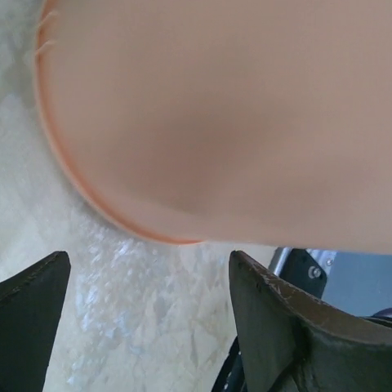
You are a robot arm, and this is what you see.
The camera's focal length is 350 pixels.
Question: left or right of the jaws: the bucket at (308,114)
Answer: Going by the photo, right.

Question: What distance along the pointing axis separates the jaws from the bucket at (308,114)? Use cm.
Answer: 2.5 cm ahead.

